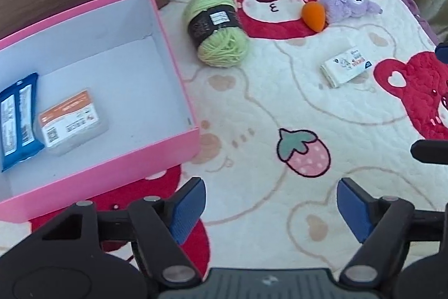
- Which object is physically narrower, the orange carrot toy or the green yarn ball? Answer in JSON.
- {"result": "orange carrot toy"}
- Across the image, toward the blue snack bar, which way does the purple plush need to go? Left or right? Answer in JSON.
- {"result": "left"}
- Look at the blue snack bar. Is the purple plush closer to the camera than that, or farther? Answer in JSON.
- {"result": "farther"}
